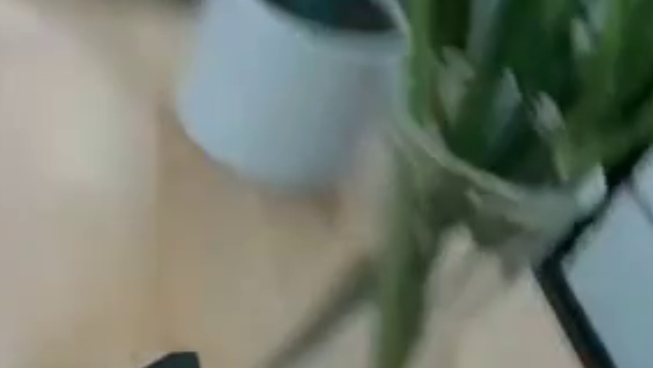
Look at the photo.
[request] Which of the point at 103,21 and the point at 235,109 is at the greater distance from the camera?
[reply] the point at 103,21
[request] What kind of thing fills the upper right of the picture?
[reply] A green leafy plant
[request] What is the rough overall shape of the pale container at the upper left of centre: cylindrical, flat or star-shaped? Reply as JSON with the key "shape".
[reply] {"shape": "cylindrical"}
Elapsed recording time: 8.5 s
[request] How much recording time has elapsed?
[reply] The elapsed recording time is 8.5 seconds.
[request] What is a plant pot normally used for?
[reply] Holding and growing plants
